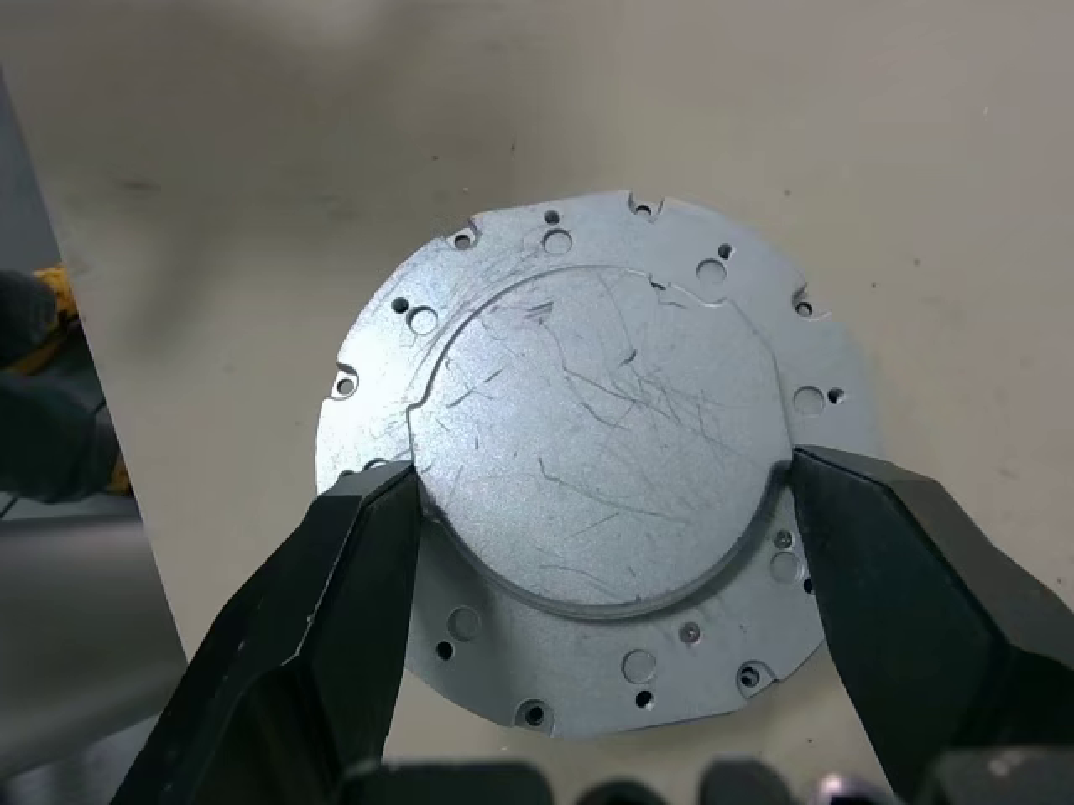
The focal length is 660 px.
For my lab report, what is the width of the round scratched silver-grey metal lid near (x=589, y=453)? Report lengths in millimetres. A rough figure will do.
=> 73
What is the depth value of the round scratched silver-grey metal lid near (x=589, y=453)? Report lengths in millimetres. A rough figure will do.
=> 100
